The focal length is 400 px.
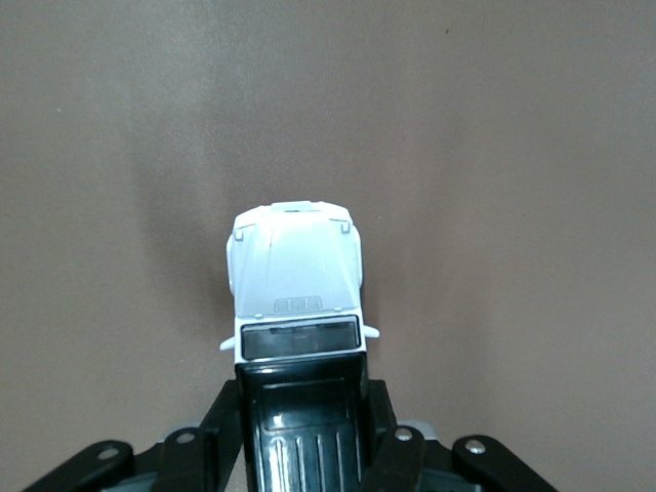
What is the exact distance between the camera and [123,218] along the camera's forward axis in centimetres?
16.5

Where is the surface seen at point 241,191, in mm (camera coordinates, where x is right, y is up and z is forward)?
(-38, 25, 169)

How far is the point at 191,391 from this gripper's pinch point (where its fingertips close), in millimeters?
52

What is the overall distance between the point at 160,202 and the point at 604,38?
0.21m

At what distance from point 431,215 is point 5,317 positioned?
18.6 centimetres

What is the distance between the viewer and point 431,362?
187 millimetres

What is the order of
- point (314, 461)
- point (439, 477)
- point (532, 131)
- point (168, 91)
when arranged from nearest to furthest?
point (439, 477) < point (314, 461) < point (168, 91) < point (532, 131)

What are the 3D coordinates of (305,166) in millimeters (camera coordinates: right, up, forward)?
(-11, 36, 172)

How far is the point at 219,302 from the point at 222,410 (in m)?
0.05

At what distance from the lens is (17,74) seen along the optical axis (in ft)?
0.51

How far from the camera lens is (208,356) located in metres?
0.17

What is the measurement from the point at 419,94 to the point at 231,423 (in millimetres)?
153

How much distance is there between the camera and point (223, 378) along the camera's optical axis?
0.18 m

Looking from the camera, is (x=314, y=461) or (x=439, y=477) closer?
(x=439, y=477)

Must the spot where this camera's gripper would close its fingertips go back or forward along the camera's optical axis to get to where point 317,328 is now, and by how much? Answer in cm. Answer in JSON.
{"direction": "back", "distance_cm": 2.5}

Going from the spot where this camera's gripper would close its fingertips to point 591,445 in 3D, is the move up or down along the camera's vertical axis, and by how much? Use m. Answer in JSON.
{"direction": "down", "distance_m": 0.037}

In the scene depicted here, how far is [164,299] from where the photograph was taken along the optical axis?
6.68 inches

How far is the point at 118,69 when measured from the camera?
6.28 inches

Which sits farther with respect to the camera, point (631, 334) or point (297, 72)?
point (631, 334)

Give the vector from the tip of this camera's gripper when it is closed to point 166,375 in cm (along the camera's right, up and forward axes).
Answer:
(-6.2, 0.8, 0.8)

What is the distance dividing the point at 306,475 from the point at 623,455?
6.98 inches

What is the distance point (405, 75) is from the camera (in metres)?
0.17

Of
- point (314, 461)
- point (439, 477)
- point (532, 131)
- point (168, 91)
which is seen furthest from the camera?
point (532, 131)

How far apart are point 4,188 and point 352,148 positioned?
143 millimetres

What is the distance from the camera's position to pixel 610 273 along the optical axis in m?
0.19

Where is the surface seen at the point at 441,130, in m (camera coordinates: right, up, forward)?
(0.049, 0.054, 0.177)

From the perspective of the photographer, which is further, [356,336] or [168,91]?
[168,91]
